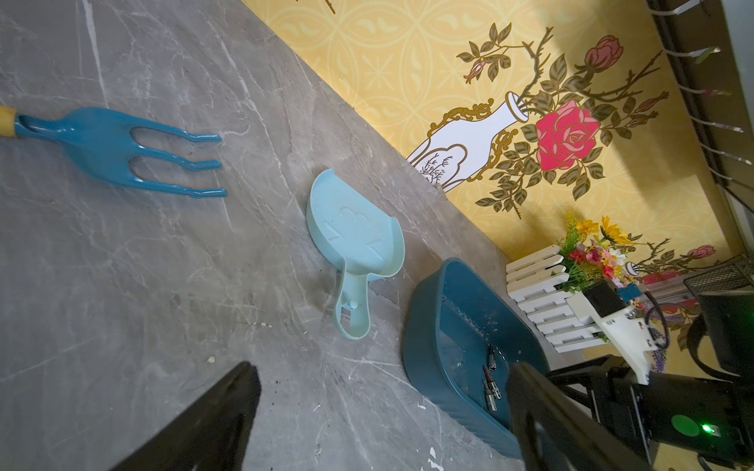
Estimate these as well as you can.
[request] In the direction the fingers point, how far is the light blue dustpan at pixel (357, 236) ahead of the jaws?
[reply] Approx. 9.4 inches.
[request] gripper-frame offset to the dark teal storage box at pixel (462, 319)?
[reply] Right by 5.1 inches, then down by 8.5 inches, then forward by 9.6 inches.
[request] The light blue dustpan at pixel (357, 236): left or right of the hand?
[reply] Left.
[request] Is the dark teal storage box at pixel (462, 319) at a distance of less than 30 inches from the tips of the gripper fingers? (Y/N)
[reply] Y.
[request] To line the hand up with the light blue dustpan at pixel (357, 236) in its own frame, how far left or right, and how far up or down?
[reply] Left by 1.1 inches, then down by 3.0 inches.
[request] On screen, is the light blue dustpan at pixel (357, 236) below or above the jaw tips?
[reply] Above.
